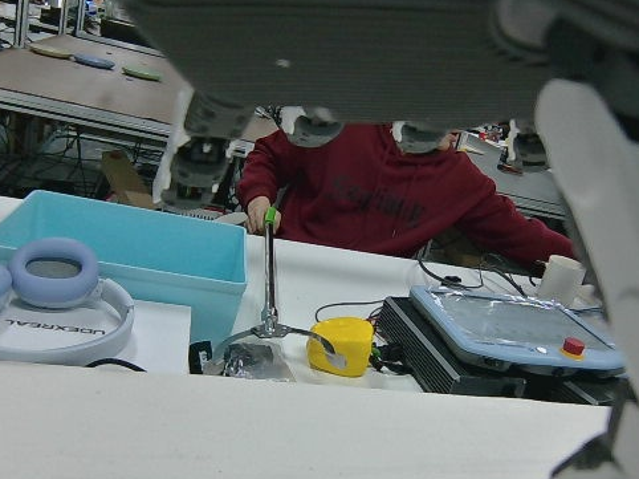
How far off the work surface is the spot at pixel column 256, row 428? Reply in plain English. It's 0 millimeters up.
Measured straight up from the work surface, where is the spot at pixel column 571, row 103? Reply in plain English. It's 347 millimeters up.
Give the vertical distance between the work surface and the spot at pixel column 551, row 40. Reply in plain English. Its height is 359 millimeters.
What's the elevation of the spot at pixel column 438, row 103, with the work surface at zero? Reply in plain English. It's 337 millimeters up.
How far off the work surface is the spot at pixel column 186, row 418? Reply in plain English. Its height is 0 millimeters.
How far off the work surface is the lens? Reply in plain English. It's 350 millimeters up.
